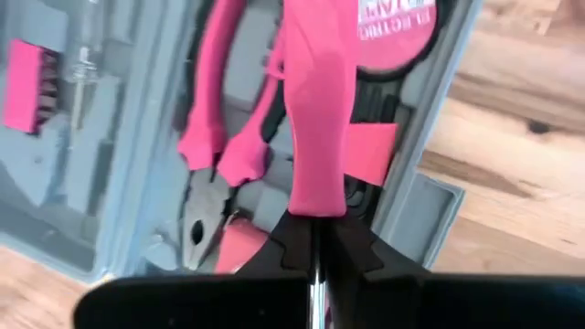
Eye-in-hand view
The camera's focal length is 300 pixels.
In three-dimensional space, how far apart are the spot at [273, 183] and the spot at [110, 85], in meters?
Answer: Looks like 0.11 m.
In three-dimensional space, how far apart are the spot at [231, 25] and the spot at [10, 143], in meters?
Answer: Looks like 0.17 m.
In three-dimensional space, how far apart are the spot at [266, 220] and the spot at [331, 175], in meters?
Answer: Looks like 0.07 m.
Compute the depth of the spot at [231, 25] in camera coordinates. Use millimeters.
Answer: Roughly 147 mm.
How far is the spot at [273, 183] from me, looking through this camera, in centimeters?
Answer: It's 15 cm away.
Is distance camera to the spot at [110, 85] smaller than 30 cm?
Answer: yes
